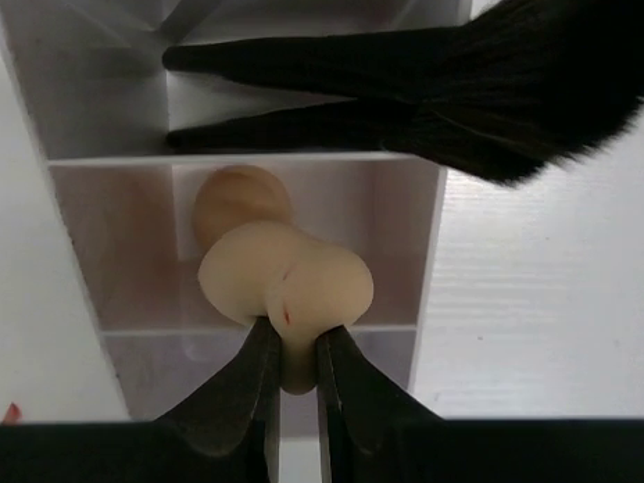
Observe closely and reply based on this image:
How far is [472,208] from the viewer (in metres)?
0.245

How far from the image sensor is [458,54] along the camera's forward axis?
9.6 centimetres

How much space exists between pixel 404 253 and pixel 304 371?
0.198 ft

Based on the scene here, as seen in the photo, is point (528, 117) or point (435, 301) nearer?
point (528, 117)

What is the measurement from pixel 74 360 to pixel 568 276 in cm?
23.2

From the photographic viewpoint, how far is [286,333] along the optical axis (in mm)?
128

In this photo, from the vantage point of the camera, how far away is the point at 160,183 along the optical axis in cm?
21.9

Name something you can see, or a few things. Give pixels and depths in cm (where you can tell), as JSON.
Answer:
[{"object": "beige sponge", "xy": [287, 276]}, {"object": "white box", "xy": [435, 199], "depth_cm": 13.5}]

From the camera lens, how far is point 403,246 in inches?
6.98

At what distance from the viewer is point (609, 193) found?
246 millimetres

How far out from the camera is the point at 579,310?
0.255m

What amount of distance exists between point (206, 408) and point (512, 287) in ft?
0.655

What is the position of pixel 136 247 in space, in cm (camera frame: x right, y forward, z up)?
(-6.4, 18.7, -0.2)

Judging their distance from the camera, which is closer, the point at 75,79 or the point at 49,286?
the point at 75,79

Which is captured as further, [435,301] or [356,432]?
[435,301]

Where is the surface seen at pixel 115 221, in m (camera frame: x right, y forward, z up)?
(-0.064, 0.168, 0.006)

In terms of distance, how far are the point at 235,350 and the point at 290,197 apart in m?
0.075

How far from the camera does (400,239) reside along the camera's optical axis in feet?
0.590
